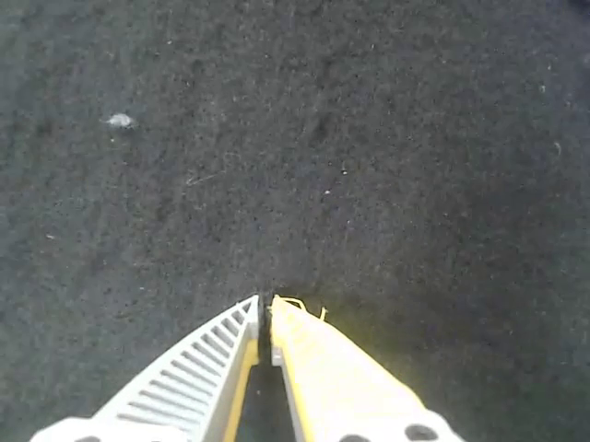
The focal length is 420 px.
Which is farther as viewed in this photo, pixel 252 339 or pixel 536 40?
pixel 536 40

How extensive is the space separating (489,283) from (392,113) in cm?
6.7

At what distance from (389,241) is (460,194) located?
0.099 ft

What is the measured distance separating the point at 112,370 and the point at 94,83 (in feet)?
0.31

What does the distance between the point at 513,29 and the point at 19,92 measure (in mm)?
177

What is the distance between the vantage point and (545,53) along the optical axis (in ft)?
0.50

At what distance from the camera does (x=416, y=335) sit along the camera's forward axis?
0.457ft

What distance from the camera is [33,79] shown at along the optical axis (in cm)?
14.4

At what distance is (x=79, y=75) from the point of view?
0.14 metres

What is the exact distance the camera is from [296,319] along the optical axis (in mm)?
112

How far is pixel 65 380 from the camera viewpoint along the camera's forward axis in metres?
0.13

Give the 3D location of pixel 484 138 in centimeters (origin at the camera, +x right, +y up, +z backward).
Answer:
(7.0, 2.8, -14.9)

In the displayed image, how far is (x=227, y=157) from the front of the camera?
0.471ft

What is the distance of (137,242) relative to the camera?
0.456 ft

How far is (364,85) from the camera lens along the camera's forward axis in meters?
0.15

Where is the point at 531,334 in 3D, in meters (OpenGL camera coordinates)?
(0.083, -0.039, -0.141)

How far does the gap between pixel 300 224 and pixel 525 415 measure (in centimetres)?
9.7

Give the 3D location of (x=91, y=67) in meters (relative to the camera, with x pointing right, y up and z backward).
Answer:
(-0.067, 0.052, -0.145)

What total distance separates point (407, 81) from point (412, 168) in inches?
1.25
